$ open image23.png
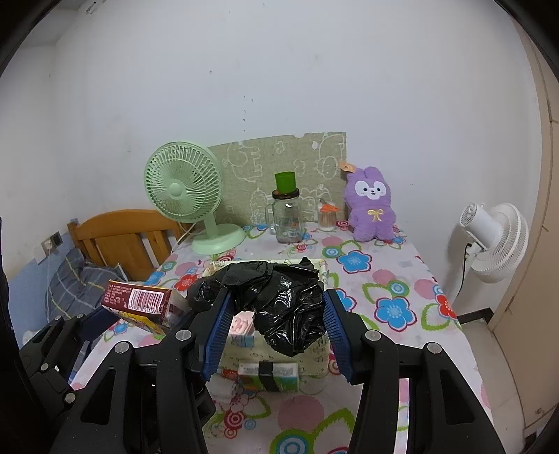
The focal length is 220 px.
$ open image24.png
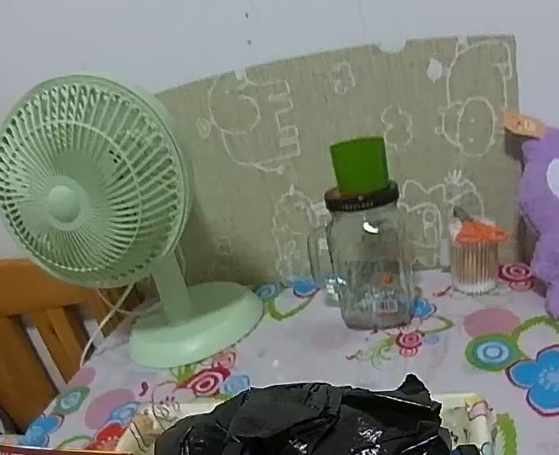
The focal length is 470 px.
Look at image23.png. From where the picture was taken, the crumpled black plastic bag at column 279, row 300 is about 0.112 meters away.
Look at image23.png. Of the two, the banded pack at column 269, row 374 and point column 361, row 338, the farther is the banded pack at column 269, row 374.
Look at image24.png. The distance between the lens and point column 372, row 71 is 0.521 meters.
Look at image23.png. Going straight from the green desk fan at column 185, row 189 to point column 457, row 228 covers 0.940 meters.
